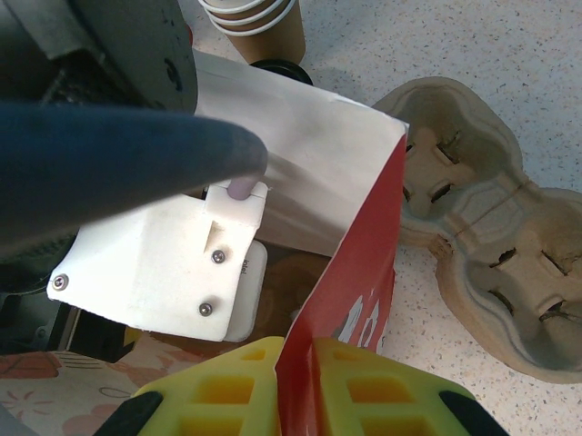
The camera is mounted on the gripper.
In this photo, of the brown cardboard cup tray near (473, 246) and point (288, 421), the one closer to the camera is point (288, 421).
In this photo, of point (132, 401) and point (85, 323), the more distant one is point (85, 323).
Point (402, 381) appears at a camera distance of 6.7 cm.
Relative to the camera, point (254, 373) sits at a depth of 6.9 cm.
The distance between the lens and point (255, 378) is 6.8 cm.
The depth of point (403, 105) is 25.7 cm.
